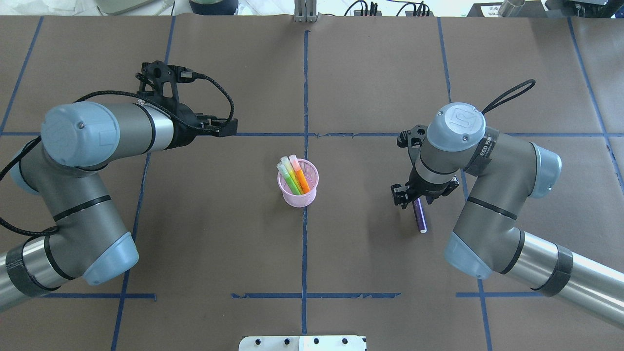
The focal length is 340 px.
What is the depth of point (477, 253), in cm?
50.9
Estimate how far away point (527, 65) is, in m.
0.982
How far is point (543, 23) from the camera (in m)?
1.032
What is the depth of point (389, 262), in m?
0.786
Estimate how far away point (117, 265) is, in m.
0.475
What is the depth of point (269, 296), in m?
0.758
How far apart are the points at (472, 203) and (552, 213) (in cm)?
44.6
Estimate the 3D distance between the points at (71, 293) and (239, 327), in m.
0.379
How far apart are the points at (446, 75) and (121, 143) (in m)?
0.860
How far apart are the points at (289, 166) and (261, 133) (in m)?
0.188
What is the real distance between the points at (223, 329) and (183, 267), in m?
0.163
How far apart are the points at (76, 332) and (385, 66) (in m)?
0.991
